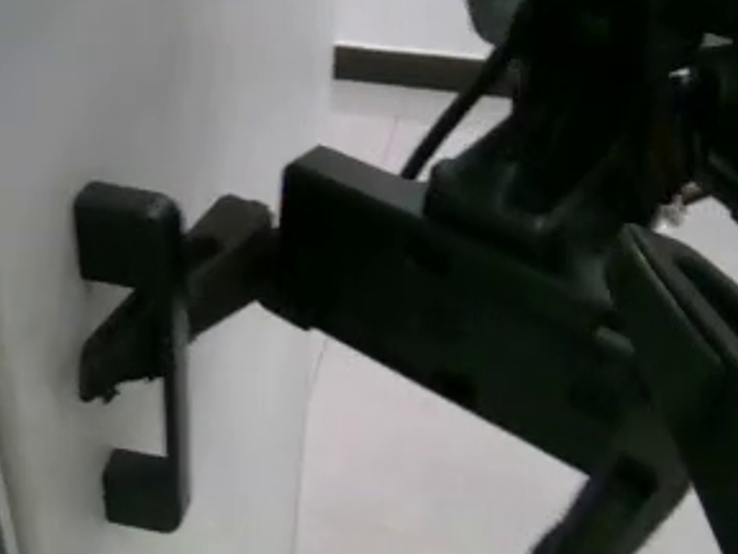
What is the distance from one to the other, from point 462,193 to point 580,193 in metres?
0.028

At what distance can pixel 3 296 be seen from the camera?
16.1 cm

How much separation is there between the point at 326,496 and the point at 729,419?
907mm

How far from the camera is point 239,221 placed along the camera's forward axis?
237mm

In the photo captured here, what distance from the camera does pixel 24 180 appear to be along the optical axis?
163 millimetres

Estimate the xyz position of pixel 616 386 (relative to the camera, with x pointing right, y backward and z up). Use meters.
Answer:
(0.057, -0.210, -0.026)

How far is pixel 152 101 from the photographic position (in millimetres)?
232

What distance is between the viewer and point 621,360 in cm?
20.7

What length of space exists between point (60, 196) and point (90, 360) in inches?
1.73

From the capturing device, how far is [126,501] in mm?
230

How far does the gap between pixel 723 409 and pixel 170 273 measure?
0.397 feet

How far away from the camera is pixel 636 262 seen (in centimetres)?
13.0

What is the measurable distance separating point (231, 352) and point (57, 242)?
21.0cm

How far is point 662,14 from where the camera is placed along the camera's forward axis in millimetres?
202

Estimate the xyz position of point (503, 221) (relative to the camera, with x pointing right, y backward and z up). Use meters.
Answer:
(0.031, -0.214, 0.013)

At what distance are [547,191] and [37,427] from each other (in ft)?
0.447

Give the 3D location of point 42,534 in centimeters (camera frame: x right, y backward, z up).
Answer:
(-8.1, -19.3, -6.4)

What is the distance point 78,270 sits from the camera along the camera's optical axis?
0.638 feet
